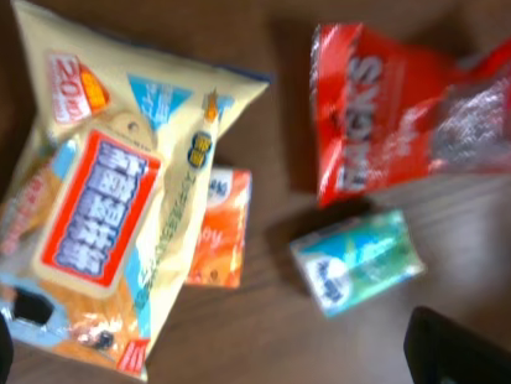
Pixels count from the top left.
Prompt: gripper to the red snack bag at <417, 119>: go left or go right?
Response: Confirmed: right.

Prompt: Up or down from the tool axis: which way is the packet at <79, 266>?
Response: Go down.

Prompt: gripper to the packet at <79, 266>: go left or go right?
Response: Confirmed: left.

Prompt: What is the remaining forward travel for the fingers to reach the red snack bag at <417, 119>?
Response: Approximately 164 mm.

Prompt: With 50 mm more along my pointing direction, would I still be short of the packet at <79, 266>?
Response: Yes.

